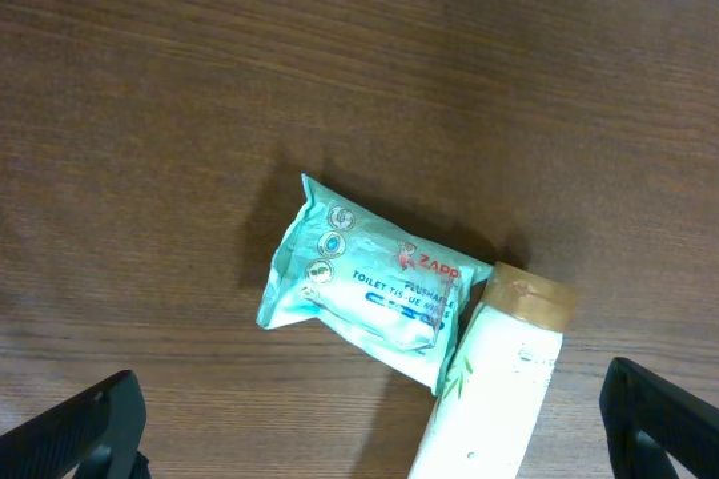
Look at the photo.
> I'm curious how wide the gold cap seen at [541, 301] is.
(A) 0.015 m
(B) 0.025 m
(B) 0.025 m
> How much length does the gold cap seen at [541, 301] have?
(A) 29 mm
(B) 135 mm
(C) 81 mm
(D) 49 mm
(D) 49 mm
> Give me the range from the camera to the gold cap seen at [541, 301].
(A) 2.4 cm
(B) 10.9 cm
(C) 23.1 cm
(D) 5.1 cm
(C) 23.1 cm
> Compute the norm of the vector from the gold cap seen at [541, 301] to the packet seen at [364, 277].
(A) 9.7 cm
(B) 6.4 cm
(A) 9.7 cm
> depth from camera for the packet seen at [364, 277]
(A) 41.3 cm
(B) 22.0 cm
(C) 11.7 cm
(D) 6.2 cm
(B) 22.0 cm
